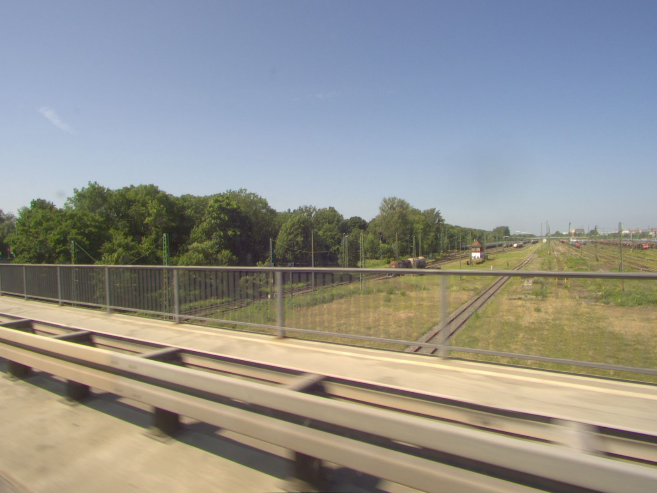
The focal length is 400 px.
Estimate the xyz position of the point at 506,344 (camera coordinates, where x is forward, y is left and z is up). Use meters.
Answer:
(37.92, -16.43, -8.75)

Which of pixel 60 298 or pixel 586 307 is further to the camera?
pixel 586 307

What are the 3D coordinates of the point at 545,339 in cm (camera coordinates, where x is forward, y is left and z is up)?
(4027, -2107, -879)

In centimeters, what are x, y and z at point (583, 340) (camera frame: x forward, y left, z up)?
(3988, -2446, -873)

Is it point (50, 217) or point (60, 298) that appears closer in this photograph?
point (60, 298)

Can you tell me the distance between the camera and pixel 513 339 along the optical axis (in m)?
40.0

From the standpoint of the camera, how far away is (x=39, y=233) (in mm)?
67280

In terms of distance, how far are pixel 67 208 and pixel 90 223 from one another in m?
5.03

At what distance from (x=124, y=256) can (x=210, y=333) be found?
40477 millimetres

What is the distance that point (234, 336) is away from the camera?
42.7 meters

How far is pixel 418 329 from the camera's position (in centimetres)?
4580

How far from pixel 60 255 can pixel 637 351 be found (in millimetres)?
77892

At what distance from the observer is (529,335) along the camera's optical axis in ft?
138

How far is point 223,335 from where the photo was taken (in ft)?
138

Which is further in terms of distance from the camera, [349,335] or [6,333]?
[349,335]

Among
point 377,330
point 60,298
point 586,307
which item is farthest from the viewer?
point 586,307

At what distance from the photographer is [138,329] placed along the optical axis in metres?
6.60

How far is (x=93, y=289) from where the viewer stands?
870cm

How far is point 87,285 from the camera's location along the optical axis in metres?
8.84

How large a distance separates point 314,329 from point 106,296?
38.8m

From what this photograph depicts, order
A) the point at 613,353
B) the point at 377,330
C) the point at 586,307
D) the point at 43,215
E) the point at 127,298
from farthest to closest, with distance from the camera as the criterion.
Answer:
the point at 43,215
the point at 586,307
the point at 377,330
the point at 613,353
the point at 127,298

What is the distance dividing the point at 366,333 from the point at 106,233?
57.3 m

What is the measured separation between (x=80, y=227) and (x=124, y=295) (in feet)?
252
